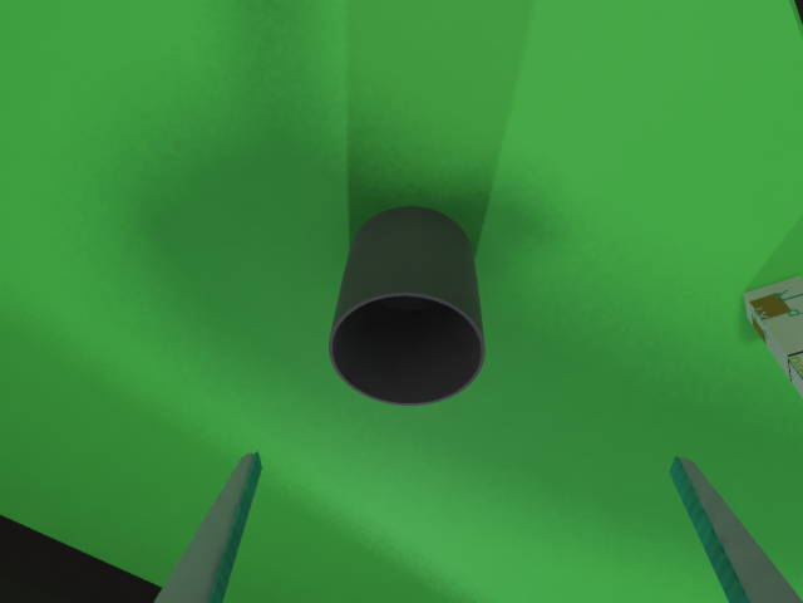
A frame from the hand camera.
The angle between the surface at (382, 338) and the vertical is 1°.
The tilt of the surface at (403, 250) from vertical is 0°.
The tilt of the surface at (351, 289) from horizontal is 89°.
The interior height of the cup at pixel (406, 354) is 6.2 cm.
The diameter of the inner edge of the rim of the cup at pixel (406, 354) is 6.0 cm.
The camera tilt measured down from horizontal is 51°.
